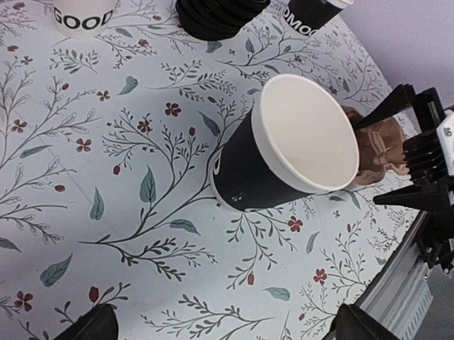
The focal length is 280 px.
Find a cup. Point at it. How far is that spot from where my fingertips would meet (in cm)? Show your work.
Where the fingertips would meet: at (226, 322), depth ≈ 9.4 cm
Cup: at (288, 129), depth ≈ 22.4 cm
Forward = object depth - fingertip depth = 22.4 - 9.4 = 13.0 cm
Right of the fingertips ≈ 5.0 cm
Down from the fingertips ≈ -9.3 cm
Distance = √(forward² + right² + down²) = √(13.0² + 5.0² + (-9.3)²) = 16.7 cm
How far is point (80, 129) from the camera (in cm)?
21.8
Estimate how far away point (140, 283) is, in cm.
19.9
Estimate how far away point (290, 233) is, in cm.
27.7
